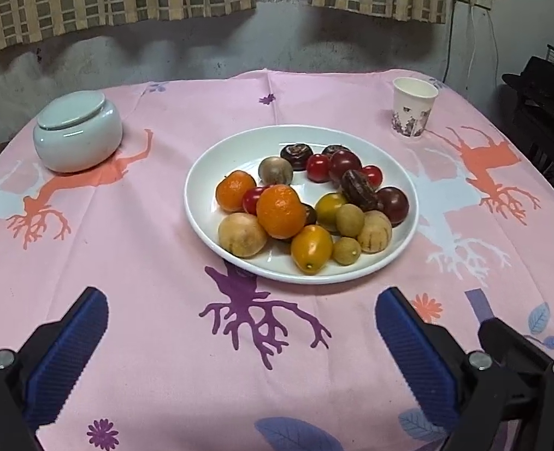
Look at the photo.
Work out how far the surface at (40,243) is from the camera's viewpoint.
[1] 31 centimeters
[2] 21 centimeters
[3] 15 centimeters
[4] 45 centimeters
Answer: 1
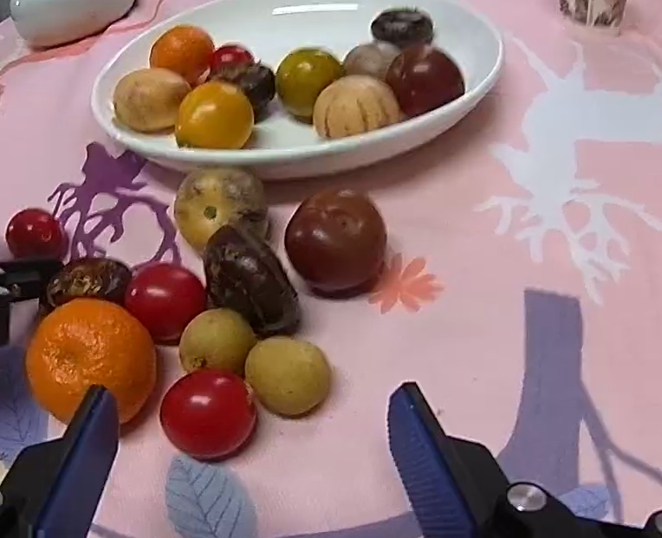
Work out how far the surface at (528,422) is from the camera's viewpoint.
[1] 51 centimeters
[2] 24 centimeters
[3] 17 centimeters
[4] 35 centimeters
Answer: 3
